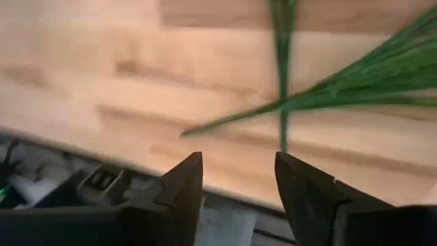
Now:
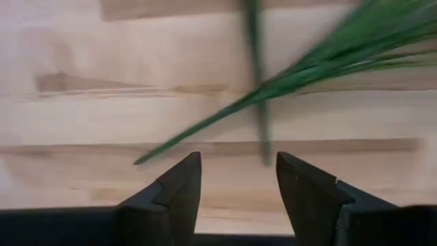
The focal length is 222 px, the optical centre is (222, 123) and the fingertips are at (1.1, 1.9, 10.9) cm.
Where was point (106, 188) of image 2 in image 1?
[161, 146]
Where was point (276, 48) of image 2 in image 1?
[302, 65]
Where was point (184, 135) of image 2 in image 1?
[217, 122]
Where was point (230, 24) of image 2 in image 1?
[261, 40]
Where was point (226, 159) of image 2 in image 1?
[249, 146]
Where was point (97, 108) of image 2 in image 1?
[156, 90]
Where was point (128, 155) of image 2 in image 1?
[177, 128]
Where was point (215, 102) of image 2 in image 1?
[244, 100]
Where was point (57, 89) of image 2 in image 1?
[129, 72]
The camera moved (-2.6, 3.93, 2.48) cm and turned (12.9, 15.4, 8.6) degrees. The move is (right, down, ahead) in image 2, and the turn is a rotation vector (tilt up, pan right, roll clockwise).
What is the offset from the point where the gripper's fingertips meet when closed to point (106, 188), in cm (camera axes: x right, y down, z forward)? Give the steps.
In image 1: (161, 146)
Lens distortion: small
With the camera's turn undone = (161, 146) rotated by (-12.9, -15.4, -8.6) degrees = (93, 221)
Parallax in y = 221 - 188 = 33 px
Pixels from centre = 221 - 123 = 98 px
Depth = (focal length · move down - pixels from centre · move ahead) / parallax = (222 · 3.93 - 98 · 2.48) / 33 = (872.46 - 243.04) / 33 = 629.42 / 33 = 19.1 cm
Right of the camera = (x - centre x) · depth / focal length = (106 - 222) · 19.1 / 222 = -10.0 cm
Down from the camera = (y - centre y) · depth / focal length = (188 - 123) · 19.1 / 222 = 5.6 cm
From the fingertips = (right, down, depth) - fingertips = (-10.0, 5.6, 19.1) - (1.1, 1.9, 10.9) = (-11.1, 3.7, 8.2) cm
Is that point where the fingertips would close? no
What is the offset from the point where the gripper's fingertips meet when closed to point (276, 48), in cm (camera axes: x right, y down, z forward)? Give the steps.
In image 1: (302, 65)
Lens distortion: small
With the camera's turn undone = (302, 65) rotated by (-12.9, -15.4, -8.6) degrees = (233, 112)
Parallax in y = 112 - 48 = 64 px
Pixels from centre = 112 - 123 = -11 px
Depth = (focal length · move down - pixels from centre · move ahead) / parallax = (222 · 3.93 - (-11) · 2.48) / 64 = (872.46 - (-27.28)) / 64 = 899.74 / 64 = 14.1 cm
Right of the camera = (x - centre x) · depth / focal length = (276 - 222) · 14.1 / 222 = 3.4 cm
Down from the camera = (y - centre y) · depth / focal length = (48 - 123) · 14.1 / 222 = -4.8 cm
From the fingertips = (right, down, depth) - fingertips = (3.4, -4.8, 14.1) - (1.1, 1.9, 10.9) = (2.3, -6.7, 3.2) cm
Is that point where the fingertips would close? no
